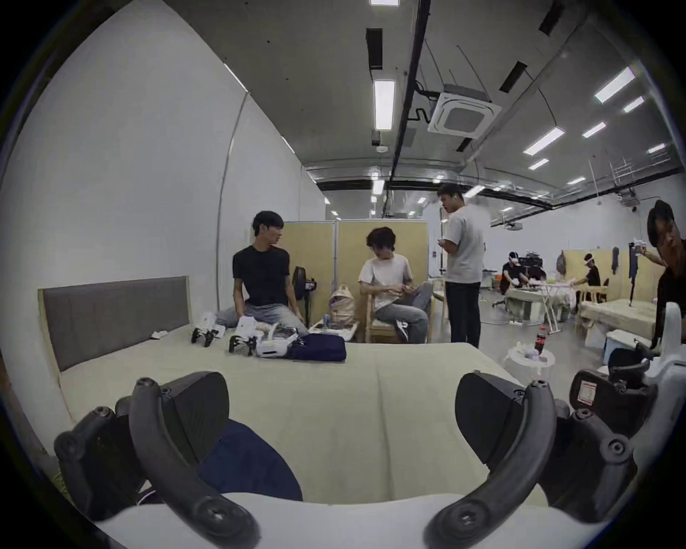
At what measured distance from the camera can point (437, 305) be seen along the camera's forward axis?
3299 millimetres

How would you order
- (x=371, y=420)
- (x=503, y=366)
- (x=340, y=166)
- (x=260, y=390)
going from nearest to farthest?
1. (x=371, y=420)
2. (x=260, y=390)
3. (x=503, y=366)
4. (x=340, y=166)

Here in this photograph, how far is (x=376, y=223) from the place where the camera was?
2.09m

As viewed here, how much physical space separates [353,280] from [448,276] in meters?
1.00

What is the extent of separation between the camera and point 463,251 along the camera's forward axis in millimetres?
1411

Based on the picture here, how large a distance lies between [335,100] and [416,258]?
194.04 inches

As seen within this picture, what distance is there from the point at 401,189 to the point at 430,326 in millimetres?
6000

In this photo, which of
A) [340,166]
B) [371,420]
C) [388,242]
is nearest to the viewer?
[371,420]

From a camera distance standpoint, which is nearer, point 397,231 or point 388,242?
point 388,242

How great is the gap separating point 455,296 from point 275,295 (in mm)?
1427

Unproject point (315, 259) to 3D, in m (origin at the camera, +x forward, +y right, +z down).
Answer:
(2.167, -0.298, -0.174)

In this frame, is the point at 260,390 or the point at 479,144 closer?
the point at 260,390

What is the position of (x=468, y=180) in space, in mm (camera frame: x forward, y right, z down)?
(6027, 4627, -3507)

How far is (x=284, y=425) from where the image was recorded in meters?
0.47

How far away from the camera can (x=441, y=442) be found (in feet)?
1.22

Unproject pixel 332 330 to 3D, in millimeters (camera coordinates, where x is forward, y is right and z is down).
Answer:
(1802, -96, 504)

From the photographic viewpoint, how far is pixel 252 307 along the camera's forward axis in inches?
56.97

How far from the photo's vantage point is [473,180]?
19.417 feet

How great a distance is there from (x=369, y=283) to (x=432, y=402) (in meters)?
1.28

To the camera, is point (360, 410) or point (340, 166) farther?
point (340, 166)

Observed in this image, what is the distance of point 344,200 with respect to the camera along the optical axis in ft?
22.51

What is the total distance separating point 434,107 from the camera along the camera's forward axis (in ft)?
7.47

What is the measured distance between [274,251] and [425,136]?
22.329 ft
